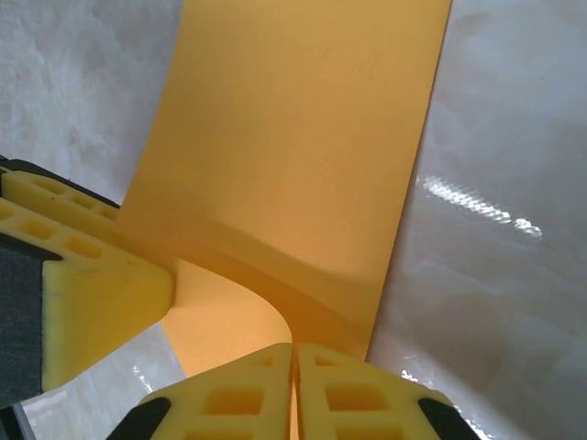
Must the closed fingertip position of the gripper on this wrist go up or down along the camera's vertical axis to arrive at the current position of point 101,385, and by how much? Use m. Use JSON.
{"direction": "down", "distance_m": 0.065}

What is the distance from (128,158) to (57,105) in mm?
104

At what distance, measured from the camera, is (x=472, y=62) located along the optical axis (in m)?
0.090

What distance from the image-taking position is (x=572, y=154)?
0.079 meters

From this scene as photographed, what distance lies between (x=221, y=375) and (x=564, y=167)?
0.087 metres

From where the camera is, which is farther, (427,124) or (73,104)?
(73,104)

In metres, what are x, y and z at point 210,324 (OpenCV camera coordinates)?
(-0.029, 0.035, 0.126)

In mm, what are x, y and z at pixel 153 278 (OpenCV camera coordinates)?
(-45, 18, 116)

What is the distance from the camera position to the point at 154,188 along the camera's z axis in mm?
137

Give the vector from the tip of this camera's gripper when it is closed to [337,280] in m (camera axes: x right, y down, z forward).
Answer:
(0.013, -0.018, 0.019)

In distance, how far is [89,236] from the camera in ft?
0.370

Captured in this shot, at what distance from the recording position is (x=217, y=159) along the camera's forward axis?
133 mm

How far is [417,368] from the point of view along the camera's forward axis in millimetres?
101

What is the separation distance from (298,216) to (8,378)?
8.4 centimetres

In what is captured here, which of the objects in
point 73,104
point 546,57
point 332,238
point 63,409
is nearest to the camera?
point 546,57

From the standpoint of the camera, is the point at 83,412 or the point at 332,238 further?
the point at 83,412

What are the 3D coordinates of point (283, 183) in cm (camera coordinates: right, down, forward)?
(-0.3, -1.4, 12.2)

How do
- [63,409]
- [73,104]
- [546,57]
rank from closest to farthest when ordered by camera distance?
1. [546,57]
2. [73,104]
3. [63,409]

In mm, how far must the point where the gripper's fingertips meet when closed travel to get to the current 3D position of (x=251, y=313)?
32

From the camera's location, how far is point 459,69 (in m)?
0.092

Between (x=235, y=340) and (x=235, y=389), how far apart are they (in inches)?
2.14

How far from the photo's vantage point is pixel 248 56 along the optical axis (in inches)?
5.13

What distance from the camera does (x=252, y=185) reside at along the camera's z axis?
12.7 cm

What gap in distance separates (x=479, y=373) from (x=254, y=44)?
12.6 cm

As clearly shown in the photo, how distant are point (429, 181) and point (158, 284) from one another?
0.090m

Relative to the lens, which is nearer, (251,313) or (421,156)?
(421,156)

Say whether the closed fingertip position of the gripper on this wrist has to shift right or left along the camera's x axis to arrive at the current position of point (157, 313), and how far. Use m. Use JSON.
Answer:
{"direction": "left", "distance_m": 0.047}
